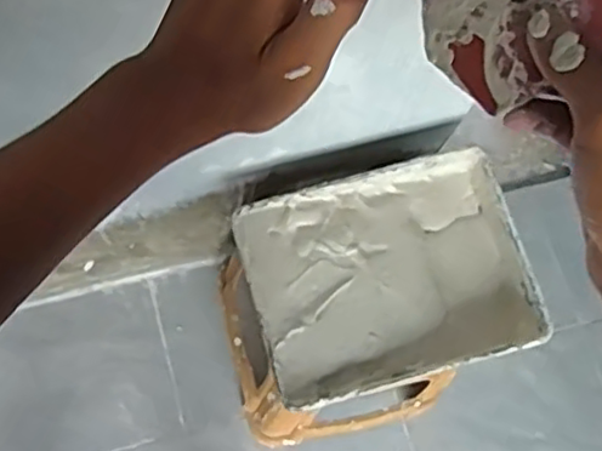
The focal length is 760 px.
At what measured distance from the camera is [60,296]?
4.551 feet

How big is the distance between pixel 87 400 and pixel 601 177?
1.24m

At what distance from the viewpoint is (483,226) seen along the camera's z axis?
3.448 ft

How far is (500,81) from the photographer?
335 mm

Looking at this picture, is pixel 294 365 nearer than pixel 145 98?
No

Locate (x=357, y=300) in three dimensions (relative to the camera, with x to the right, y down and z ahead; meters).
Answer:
(0.073, 0.096, 0.983)

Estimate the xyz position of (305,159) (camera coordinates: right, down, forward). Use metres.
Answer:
(0.006, -0.091, 1.044)

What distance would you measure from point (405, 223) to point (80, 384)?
0.70m

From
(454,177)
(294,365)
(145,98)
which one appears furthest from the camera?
(454,177)

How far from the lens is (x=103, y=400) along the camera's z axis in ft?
4.52

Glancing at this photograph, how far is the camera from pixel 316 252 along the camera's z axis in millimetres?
1000

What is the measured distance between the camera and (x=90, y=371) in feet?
4.55

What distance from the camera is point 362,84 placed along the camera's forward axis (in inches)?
34.35

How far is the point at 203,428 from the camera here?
137.3 cm

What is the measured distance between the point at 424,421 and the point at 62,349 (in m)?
0.67

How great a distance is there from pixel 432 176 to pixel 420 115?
0.299 ft

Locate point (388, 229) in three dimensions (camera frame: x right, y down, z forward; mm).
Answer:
(119, 6, 1035)

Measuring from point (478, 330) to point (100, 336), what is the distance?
0.73m

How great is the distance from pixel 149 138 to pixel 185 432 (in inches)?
44.94

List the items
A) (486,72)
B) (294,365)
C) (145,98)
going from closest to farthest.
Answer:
1. (145,98)
2. (486,72)
3. (294,365)

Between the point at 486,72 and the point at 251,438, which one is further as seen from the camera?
the point at 251,438

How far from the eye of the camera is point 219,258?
141.8 cm
